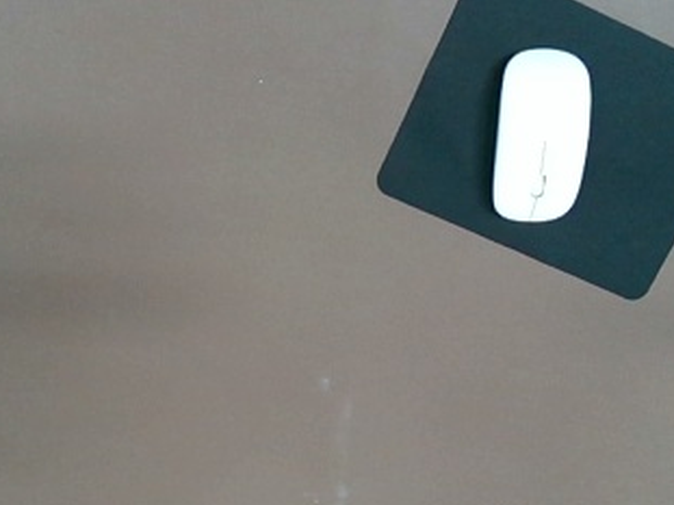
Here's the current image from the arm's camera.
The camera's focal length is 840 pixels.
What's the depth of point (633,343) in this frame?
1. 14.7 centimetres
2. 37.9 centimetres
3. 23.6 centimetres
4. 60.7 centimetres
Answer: 4
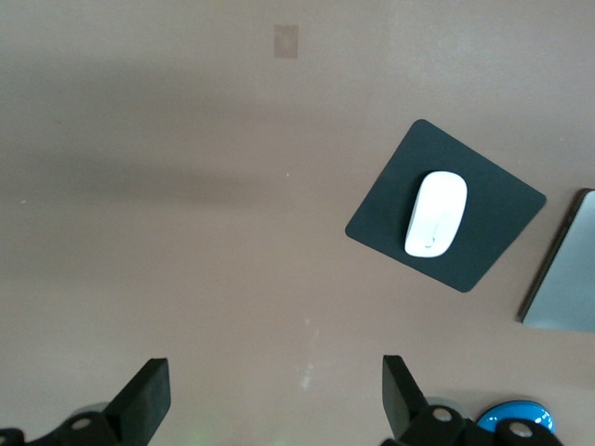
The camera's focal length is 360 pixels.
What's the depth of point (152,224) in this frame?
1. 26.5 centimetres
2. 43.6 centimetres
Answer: 2
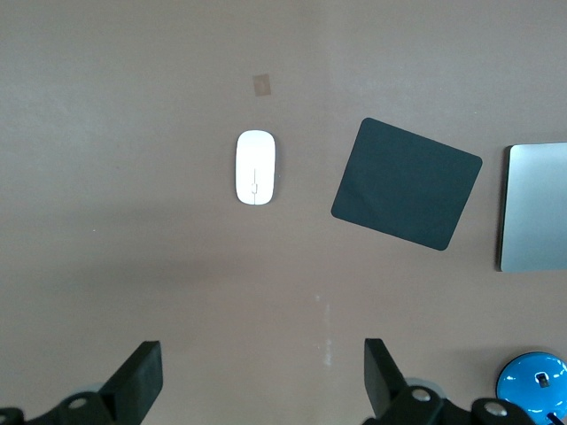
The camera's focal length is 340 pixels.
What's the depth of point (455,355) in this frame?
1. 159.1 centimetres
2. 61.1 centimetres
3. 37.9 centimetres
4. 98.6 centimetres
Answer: 2
